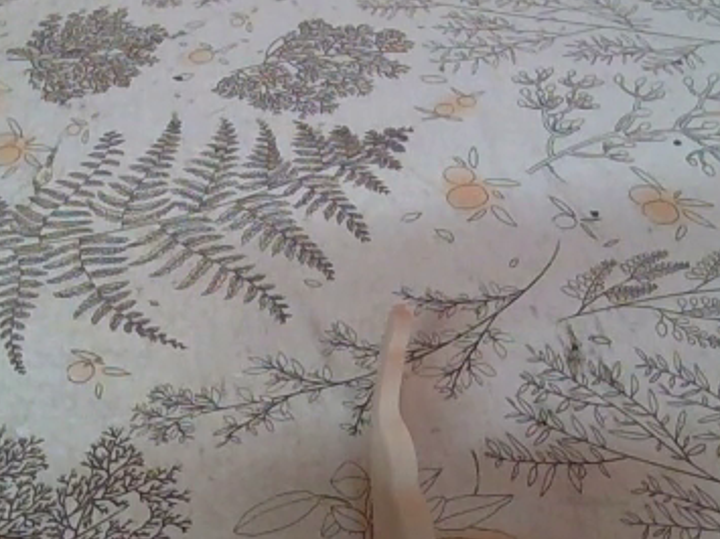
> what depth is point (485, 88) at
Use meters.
0.284
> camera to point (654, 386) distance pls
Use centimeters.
19.9
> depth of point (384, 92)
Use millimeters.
283
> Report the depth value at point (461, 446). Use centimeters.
18.8
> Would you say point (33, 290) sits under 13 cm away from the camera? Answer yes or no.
No
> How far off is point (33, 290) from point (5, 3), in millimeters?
167
